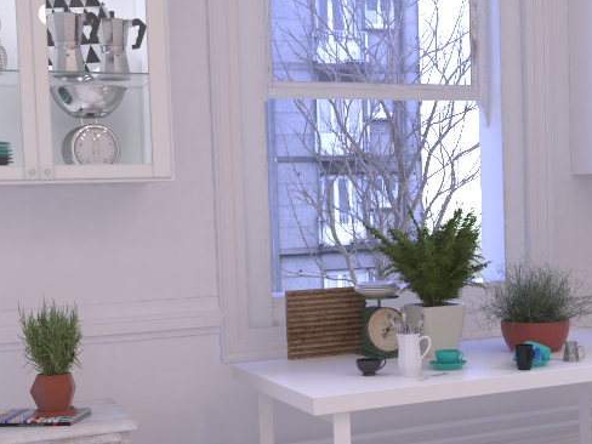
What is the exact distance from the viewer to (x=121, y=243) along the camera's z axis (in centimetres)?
378

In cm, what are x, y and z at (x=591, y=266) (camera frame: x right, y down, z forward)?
(126, 19, 450)

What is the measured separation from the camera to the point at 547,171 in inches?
173

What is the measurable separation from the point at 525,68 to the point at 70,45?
75.9 inches

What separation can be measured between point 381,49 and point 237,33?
2.11ft

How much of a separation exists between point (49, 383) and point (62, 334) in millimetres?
152

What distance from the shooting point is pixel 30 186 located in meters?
3.65

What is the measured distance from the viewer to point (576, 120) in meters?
4.41

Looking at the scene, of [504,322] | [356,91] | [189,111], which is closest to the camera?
[504,322]

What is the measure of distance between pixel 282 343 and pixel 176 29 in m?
1.19

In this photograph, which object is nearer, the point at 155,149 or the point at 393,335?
the point at 155,149

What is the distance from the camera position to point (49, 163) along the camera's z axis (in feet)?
10.8

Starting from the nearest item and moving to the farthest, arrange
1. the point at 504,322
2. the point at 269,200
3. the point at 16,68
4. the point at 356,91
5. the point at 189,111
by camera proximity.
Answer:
the point at 16,68 < the point at 504,322 < the point at 189,111 < the point at 356,91 < the point at 269,200

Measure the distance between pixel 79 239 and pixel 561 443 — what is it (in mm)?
2159

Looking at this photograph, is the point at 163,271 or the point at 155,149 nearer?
the point at 155,149

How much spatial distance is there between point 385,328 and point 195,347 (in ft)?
2.32

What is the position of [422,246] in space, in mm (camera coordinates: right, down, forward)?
(411, 81, 3465)

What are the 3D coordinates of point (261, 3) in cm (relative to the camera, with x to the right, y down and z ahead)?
(-13, -82, 410)

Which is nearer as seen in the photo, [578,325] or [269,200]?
[578,325]

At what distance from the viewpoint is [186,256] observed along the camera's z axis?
12.7ft

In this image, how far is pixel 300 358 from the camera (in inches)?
145

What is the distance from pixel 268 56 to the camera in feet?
13.5

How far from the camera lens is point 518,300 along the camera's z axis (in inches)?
146
